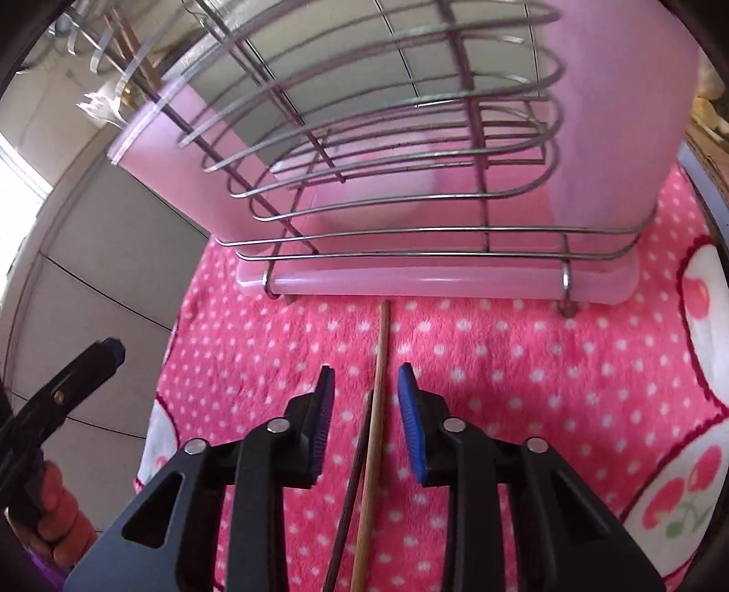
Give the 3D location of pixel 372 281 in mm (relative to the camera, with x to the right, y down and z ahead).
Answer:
(3, -10, 150)

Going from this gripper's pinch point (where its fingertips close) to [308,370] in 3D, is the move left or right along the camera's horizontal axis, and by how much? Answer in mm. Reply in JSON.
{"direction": "left", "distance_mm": 39}

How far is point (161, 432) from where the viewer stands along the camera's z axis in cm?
20.6

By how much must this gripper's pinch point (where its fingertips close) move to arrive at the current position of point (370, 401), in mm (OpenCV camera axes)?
(1, 21, 23)

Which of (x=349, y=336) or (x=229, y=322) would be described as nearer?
(x=349, y=336)

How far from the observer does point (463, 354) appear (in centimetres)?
14.3

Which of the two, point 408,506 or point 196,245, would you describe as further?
point 196,245

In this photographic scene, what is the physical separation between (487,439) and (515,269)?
0.079 metres

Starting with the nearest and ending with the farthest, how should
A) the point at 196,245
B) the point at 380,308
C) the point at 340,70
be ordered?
the point at 380,308 → the point at 340,70 → the point at 196,245

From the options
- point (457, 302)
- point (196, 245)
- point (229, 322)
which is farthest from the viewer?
point (196, 245)

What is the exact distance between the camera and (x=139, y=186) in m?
0.607

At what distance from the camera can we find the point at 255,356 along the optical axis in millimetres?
200

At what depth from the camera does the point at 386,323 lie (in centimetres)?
16.8

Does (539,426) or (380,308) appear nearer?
(539,426)

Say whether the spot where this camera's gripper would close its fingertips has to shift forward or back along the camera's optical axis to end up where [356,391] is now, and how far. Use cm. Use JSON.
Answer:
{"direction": "forward", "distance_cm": 3.0}

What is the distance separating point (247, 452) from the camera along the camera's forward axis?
6.5cm

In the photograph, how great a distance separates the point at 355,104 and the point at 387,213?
2.653 feet

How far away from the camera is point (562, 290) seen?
0.104 meters

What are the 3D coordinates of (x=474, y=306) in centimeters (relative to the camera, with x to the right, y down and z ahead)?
(6.2, 0.3, 15.2)

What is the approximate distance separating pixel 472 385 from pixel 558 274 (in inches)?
2.78

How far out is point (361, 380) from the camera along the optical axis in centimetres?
16.1

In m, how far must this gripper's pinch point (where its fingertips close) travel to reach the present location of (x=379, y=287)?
0.049

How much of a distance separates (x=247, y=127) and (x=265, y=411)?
105.4cm

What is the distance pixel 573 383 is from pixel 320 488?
0.155m

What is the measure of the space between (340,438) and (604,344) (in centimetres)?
16.1

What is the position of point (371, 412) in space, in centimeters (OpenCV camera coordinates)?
(0.3, 6.3, 15.0)

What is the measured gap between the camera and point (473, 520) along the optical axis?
0.043m
